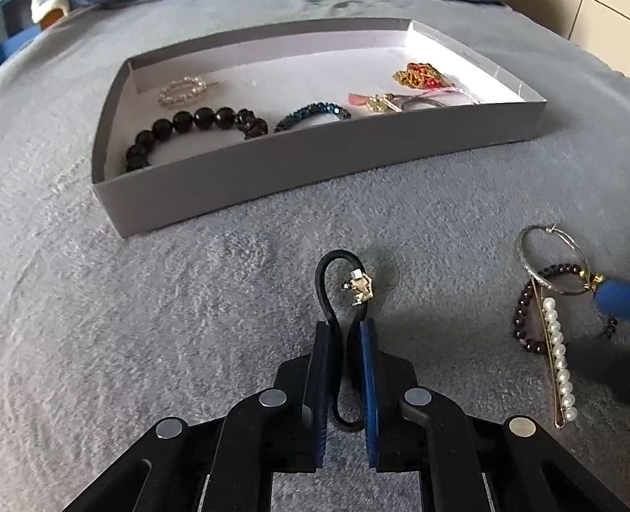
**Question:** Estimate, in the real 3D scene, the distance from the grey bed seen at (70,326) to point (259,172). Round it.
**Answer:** 11 cm

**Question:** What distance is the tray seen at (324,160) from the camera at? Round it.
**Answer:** 16 cm

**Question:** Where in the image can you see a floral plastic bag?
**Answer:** floral plastic bag not found

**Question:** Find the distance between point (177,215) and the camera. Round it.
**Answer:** 15 cm

